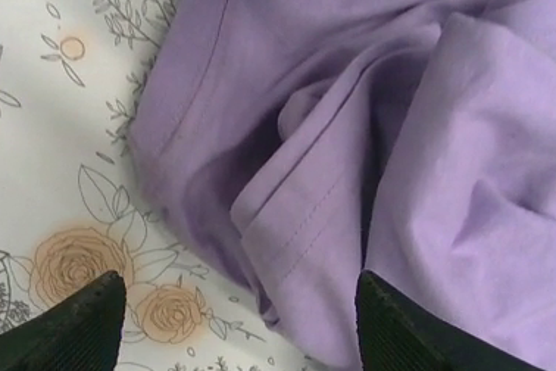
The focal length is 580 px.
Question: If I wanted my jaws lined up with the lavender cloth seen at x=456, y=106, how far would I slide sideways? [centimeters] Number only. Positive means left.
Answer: -5.9

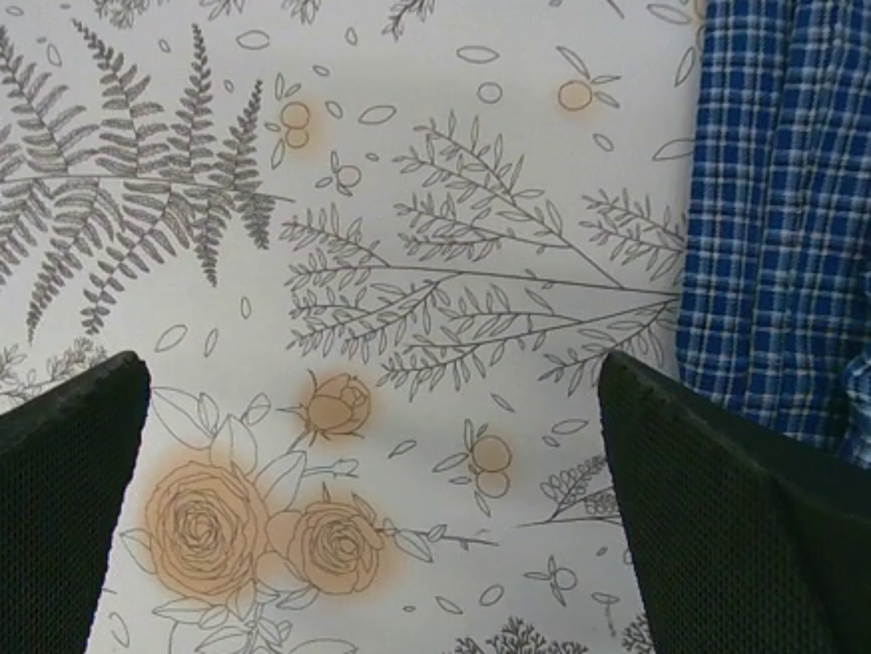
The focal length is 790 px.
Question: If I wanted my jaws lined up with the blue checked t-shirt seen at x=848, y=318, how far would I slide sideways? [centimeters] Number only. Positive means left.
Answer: -10.8

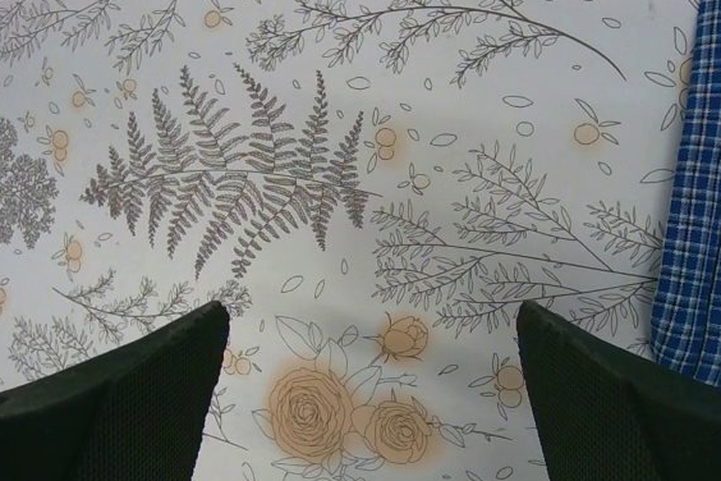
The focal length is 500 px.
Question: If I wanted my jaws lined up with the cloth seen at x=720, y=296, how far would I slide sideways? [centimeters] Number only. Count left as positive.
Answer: -11.4

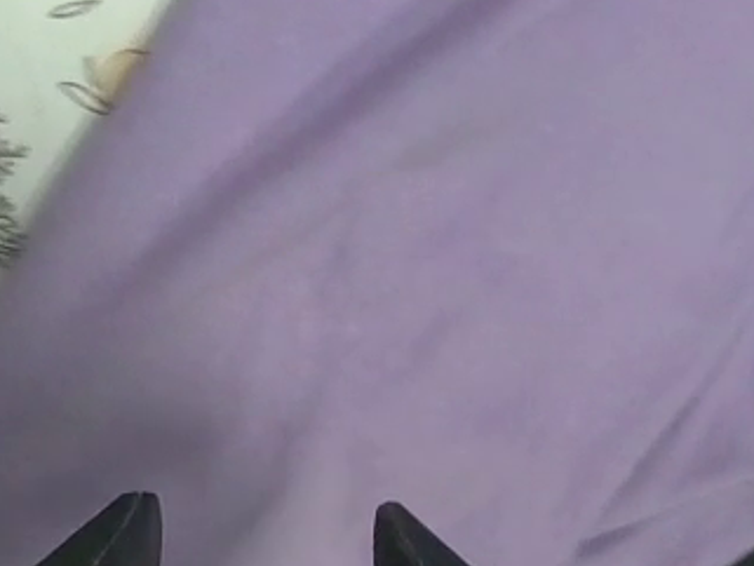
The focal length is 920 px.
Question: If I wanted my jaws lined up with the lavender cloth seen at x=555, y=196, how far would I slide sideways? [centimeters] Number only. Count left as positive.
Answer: -6.5

